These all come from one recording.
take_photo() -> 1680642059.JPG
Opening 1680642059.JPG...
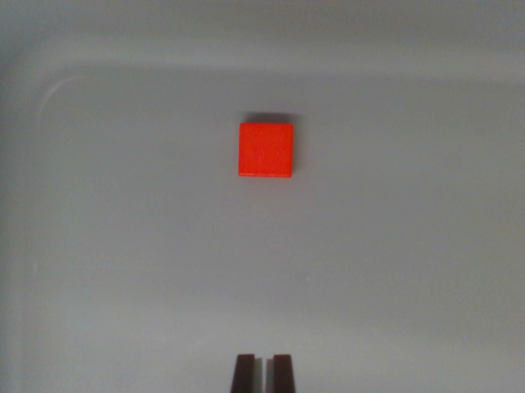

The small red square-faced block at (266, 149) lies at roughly 41.3cm from the camera.
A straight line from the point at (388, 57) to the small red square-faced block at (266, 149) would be 13.1cm long.
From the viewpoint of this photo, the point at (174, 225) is 43.7cm away.
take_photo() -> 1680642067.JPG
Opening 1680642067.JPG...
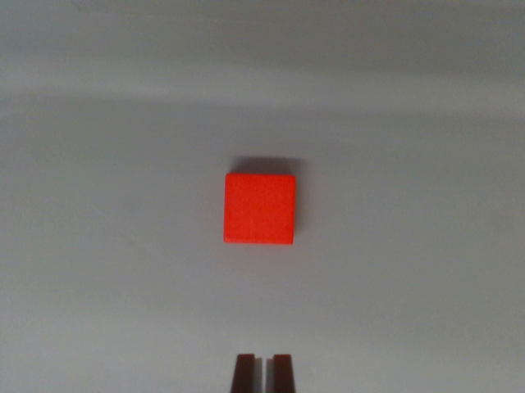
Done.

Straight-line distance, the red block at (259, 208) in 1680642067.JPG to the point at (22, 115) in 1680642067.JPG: 16.8cm.
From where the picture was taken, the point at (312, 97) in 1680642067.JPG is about 33.2cm away.
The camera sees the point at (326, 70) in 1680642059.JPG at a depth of 43.0cm.
